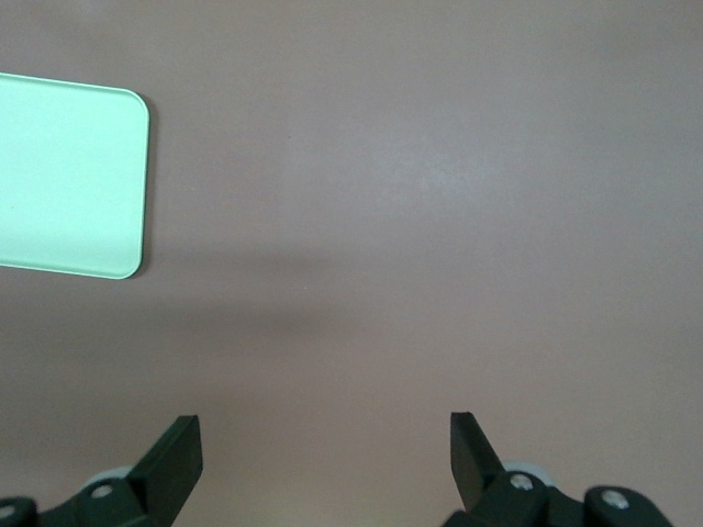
**does the camera sit more than 120 centimetres from point column 484, row 356**
Nope

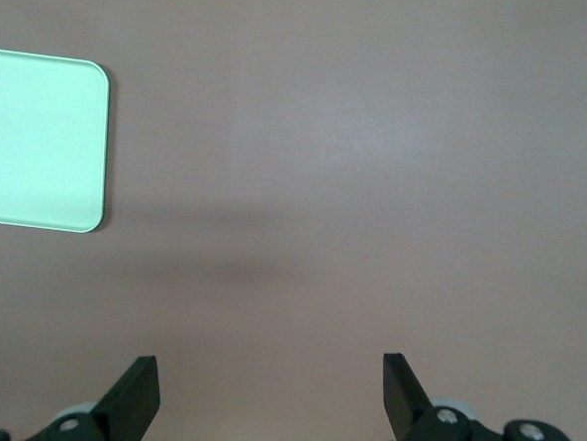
**does the camera sit more than 35 centimetres from point column 112, row 32**
Yep

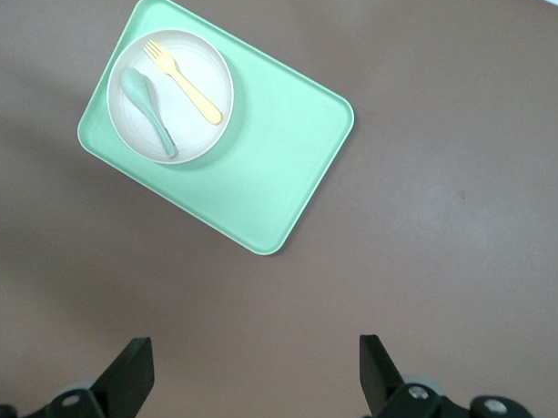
**does the camera sit more than 100 centimetres from point column 238, row 399**
Nope

